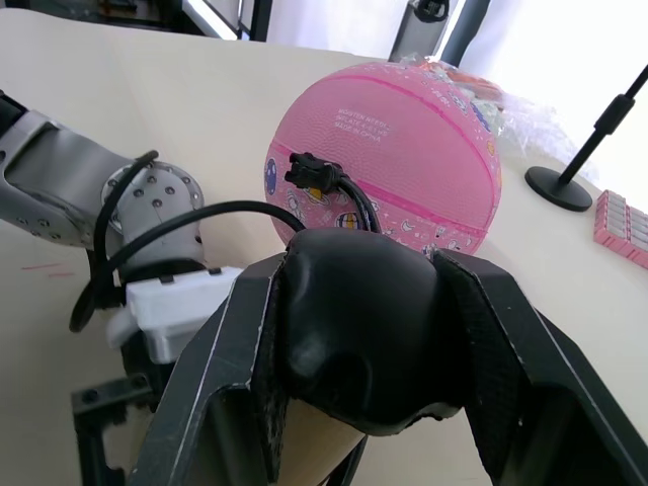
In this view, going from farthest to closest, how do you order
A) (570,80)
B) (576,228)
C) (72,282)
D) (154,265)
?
1. (570,80)
2. (576,228)
3. (72,282)
4. (154,265)

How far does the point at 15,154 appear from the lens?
213 mm

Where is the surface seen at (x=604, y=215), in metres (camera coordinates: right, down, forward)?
(0.398, -0.035, 0.551)

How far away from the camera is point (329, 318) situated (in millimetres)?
69

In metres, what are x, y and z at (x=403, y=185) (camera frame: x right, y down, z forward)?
(0.049, -0.034, 0.244)

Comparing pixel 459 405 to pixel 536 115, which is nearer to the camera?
pixel 459 405

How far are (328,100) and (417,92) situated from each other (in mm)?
59

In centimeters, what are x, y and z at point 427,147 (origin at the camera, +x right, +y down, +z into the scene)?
(6.5, -5.7, 24.5)

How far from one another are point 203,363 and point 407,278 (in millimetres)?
39

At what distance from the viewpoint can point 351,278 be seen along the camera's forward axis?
73 millimetres

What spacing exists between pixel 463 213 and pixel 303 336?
0.216m

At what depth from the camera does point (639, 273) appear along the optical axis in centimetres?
48.9

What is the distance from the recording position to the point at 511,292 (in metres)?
0.069

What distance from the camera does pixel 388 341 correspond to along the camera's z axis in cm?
6.8

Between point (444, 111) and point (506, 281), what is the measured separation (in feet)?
0.683

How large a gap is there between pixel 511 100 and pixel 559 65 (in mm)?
268

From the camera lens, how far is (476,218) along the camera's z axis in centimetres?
26.8

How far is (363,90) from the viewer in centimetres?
25.9

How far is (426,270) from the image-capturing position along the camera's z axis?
0.080 m

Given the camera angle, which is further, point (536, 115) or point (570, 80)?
point (570, 80)

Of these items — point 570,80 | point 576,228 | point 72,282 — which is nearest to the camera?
point 72,282

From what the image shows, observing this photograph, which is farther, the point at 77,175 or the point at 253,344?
the point at 77,175

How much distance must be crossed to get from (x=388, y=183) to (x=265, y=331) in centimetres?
19.2
